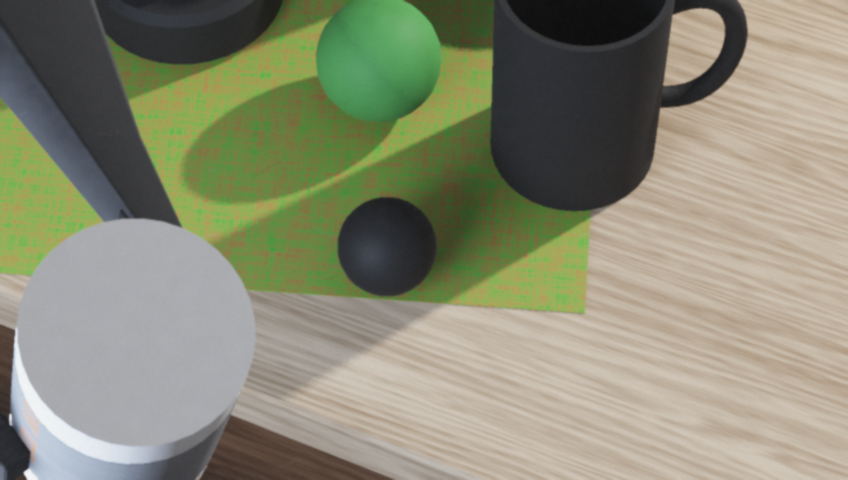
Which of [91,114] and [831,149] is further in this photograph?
[831,149]

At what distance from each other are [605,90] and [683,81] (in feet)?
0.399

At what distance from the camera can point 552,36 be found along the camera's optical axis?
3.217ft

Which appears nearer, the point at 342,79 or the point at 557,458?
the point at 557,458

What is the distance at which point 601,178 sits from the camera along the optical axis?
3.128 ft

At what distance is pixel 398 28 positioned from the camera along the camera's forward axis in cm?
96.0

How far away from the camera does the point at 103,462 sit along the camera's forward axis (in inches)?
17.49

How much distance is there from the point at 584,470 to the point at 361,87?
19.7 centimetres

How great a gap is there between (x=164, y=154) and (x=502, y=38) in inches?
7.04

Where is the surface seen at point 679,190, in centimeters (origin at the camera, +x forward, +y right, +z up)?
(97.8, 11.5, 2.2)

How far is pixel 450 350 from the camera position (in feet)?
3.061

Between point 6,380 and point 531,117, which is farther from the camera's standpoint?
point 6,380

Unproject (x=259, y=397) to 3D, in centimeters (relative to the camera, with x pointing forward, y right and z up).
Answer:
(92.3, -7.0, -6.7)

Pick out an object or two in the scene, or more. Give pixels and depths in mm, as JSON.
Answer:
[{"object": "ball", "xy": [386, 246], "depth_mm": 915}]

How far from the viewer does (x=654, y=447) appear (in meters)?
0.906

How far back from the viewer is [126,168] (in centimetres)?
49.1

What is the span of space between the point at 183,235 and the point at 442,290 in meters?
0.507

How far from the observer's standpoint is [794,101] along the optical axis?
1006 millimetres
